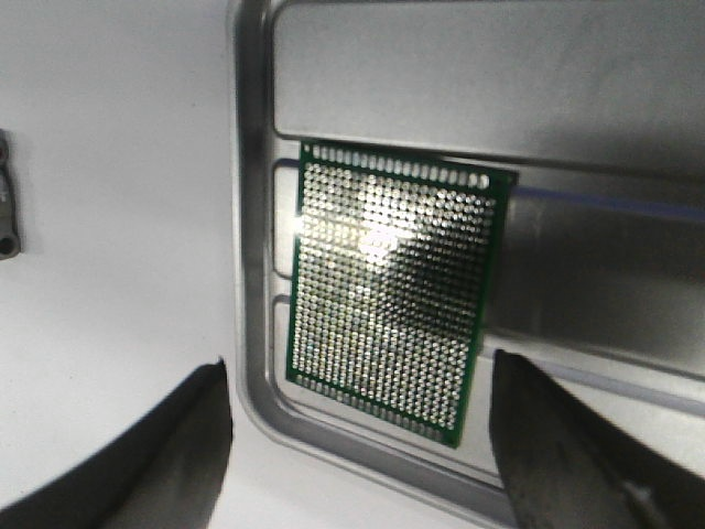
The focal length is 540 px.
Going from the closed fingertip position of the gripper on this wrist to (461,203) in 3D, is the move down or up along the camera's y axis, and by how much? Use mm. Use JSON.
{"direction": "up", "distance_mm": 44}

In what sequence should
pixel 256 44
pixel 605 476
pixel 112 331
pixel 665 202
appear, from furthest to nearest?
pixel 112 331 → pixel 256 44 → pixel 665 202 → pixel 605 476

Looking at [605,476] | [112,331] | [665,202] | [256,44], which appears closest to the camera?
[605,476]

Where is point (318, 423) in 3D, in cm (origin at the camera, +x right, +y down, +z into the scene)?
(-1.0, 5.7, 18.1)

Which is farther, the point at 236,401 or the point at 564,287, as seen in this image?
the point at 236,401

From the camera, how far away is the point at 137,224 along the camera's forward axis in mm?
204

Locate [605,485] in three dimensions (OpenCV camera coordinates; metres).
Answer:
(0.032, 0.029, 0.069)

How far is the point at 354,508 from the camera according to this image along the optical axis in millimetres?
186

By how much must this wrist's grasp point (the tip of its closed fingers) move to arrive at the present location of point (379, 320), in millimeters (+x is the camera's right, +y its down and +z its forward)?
(6, -12, 42)

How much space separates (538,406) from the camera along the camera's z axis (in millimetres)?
90

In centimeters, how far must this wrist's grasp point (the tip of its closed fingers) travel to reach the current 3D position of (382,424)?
5.6

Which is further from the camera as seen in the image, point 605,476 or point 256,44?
point 256,44

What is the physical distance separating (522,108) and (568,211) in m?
0.026

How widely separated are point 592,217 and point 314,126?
0.252 ft

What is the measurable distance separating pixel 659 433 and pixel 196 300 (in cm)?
14.9

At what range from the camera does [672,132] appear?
113 mm

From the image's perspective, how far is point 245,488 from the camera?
21.1 cm

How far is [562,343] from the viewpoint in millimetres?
135

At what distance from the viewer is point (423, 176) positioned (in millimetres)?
141

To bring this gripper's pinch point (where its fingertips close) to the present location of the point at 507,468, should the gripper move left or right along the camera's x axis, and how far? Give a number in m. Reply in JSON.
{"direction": "right", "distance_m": 0.028}

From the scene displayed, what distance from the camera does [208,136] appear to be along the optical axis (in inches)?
6.97

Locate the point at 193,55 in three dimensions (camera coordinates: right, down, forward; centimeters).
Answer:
(-4.9, -6.2, 17.2)

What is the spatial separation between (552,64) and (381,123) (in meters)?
0.044

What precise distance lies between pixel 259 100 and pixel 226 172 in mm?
29

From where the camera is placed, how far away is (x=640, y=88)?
0.374 ft

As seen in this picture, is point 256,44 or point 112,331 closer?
point 256,44
